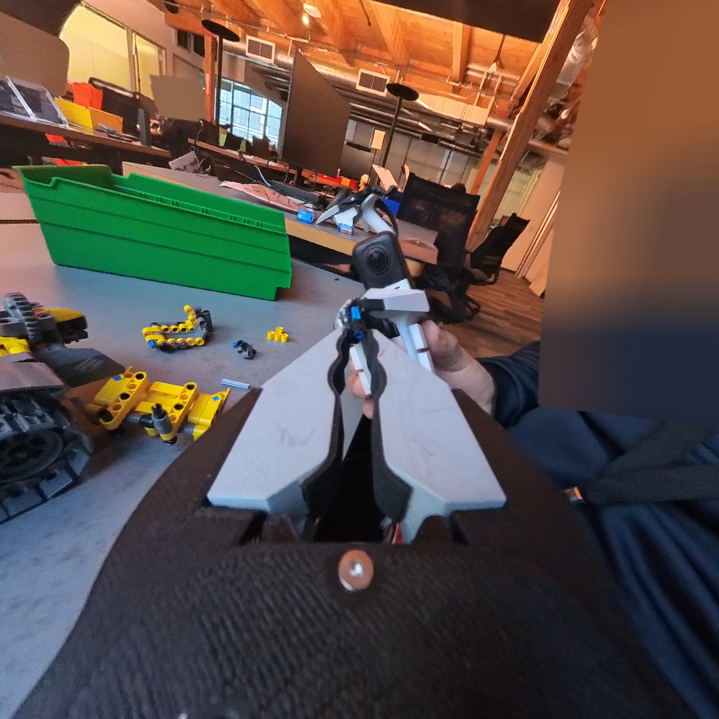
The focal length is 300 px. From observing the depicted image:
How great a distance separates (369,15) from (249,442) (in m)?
7.544

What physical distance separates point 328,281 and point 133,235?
32.9 centimetres

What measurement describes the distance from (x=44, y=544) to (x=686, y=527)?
0.994ft

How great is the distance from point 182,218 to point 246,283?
104 mm

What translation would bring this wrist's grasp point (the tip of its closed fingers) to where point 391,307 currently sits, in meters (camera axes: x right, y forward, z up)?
(0.017, 0.003, 0.012)

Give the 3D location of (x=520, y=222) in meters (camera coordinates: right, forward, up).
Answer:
(1.425, 2.673, 1.213)

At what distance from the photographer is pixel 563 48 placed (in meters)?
2.740

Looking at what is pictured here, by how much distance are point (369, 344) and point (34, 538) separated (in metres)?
0.181

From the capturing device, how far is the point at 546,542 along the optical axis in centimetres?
5.7

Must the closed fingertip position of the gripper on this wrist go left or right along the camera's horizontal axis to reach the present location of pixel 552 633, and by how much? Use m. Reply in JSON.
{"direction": "right", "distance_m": 0.028}

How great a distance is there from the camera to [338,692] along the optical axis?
3.8 cm

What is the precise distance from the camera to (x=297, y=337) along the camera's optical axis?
0.383 meters

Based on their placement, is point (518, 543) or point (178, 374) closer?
point (518, 543)

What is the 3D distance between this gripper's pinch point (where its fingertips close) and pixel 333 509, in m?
0.124

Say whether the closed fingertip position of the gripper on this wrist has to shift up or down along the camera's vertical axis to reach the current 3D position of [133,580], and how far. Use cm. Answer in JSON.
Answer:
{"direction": "down", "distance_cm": 5.3}

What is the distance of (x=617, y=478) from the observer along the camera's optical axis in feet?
0.566

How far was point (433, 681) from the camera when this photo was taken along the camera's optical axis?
39mm

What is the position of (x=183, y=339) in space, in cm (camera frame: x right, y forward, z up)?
(-17.1, 29.3, 2.0)

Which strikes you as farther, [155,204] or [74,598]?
[155,204]

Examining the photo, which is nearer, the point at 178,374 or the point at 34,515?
the point at 34,515

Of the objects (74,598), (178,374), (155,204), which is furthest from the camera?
(155,204)

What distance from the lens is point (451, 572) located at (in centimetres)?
5.0

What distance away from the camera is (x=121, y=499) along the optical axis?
0.545ft

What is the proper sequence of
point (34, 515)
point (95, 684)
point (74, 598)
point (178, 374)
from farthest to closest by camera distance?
1. point (178, 374)
2. point (34, 515)
3. point (74, 598)
4. point (95, 684)

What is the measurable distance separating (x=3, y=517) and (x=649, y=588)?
0.298 meters

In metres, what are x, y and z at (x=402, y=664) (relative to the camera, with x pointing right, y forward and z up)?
(0.006, 0.041, -0.041)

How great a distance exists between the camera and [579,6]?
2597mm
